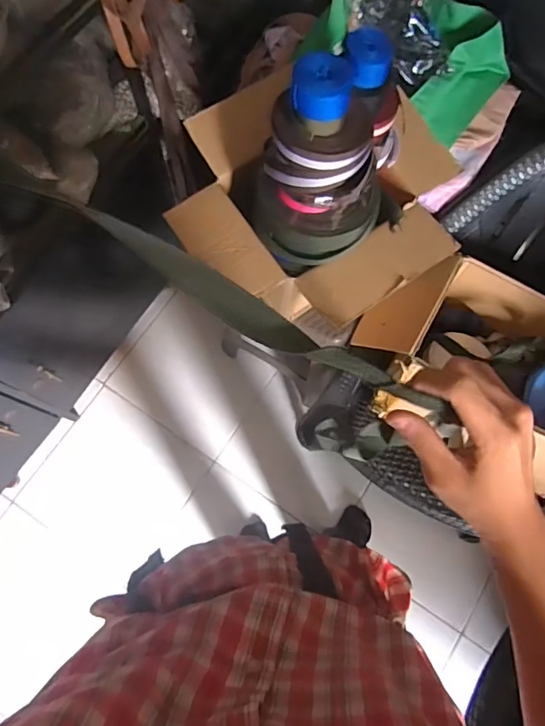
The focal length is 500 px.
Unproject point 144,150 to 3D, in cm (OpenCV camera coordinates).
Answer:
(-25.5, -42.1, 98.8)

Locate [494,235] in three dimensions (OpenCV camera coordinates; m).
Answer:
(0.475, -0.272, 1.063)

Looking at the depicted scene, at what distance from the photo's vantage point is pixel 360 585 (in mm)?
483

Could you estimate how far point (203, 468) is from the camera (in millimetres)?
1408

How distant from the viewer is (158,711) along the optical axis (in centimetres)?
27.4

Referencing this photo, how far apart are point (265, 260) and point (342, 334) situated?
0.28m

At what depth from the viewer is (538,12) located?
83.2cm

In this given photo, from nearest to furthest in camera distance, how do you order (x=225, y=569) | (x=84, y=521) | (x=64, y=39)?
(x=225, y=569)
(x=64, y=39)
(x=84, y=521)

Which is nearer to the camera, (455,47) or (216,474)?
(455,47)

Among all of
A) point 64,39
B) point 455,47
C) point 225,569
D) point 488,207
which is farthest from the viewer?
point 488,207

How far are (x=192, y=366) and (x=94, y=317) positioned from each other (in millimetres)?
369

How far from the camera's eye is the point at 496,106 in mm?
973

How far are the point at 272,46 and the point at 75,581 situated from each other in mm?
1389

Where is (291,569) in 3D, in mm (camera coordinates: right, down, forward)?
(18, 200, 482)

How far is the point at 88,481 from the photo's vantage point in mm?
1406

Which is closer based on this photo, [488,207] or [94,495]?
[488,207]

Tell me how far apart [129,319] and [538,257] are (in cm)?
100.0

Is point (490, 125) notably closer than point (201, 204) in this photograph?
No

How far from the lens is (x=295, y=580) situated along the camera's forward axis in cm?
47.5

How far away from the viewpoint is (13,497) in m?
1.37

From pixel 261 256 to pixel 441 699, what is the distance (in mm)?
640

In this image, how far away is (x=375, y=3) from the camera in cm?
93.1

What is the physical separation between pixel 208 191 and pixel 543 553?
0.70 meters
